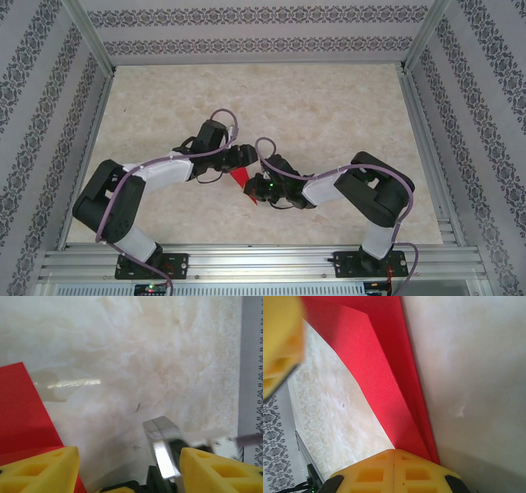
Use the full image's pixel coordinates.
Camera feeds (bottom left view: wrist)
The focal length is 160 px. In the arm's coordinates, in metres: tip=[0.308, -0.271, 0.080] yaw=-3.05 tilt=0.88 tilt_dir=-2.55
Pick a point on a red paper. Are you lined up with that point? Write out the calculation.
Red paper: pixel (20, 411)
Spot straight below the gripper: (74, 430)
Offset right in the picture ≈ -0.039 m
Offset up in the picture ≈ 0.022 m
Picture right, in the arm's axes = (cos(yaw), sin(yaw)) = (cos(-3.05), sin(-3.05)) = (-0.996, -0.091)
Picture up, in the arm's axes = (-sin(yaw), cos(yaw)) = (0.091, -0.996)
Move = offset right × picture right + offset up × picture up = -0.039 × (-0.996, -0.091) + 0.022 × (0.091, -0.996) = (0.041, -0.018) m
Target = tip + move = (0.308, -0.271) + (0.041, -0.018) = (0.349, -0.289) m
Length of the move = √(0.041² + (-0.018)²) = 0.045 m
Lined up (within 0.02 m)? 0.045 ≥ 0.02, so no
